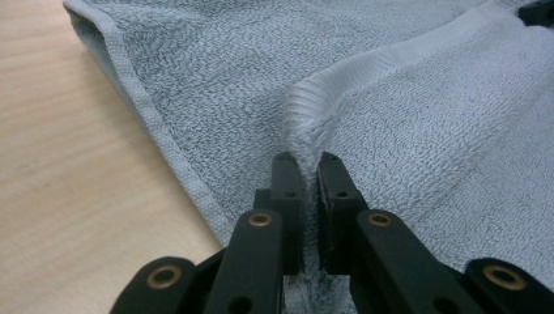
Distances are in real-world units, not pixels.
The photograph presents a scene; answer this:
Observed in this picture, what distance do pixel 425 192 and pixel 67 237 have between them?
0.433 ft

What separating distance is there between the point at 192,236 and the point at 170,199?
0.053 ft

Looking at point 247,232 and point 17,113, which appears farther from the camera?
point 17,113

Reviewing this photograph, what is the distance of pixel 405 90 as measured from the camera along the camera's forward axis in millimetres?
162

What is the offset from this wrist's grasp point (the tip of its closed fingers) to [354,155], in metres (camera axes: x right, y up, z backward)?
(0.023, 0.008, -0.006)

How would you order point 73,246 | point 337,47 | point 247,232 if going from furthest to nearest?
point 337,47 > point 73,246 > point 247,232

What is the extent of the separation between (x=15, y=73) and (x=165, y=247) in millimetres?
100

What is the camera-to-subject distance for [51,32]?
13.5 cm

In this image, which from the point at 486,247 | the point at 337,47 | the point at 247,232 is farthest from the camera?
the point at 337,47

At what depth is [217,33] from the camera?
0.451 feet

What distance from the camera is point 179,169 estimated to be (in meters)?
0.091

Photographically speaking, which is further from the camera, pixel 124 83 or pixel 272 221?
pixel 124 83

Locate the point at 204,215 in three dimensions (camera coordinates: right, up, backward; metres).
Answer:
(-0.023, -0.018, -0.088)

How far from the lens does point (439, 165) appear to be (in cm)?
12.8

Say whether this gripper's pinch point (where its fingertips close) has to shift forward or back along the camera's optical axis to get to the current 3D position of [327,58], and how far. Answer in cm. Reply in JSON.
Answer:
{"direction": "forward", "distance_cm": 4.7}

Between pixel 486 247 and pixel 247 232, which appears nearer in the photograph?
pixel 247 232

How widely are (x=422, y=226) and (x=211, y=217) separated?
0.078 metres

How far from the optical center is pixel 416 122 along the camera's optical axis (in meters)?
0.145

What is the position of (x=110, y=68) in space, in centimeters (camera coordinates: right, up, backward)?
(-6.2, 3.3, -10.5)

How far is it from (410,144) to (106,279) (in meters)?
0.131

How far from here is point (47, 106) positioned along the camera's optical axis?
0.115 meters

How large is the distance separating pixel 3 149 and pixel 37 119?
1.6cm

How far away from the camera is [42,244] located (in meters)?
0.091

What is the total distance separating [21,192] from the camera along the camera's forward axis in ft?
0.318

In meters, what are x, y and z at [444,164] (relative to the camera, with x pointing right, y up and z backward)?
(0.077, -0.003, -0.130)

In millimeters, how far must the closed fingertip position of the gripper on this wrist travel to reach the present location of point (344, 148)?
23

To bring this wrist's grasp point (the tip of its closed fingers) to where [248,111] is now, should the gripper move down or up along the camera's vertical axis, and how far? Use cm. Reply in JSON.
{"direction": "up", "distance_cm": 2.6}
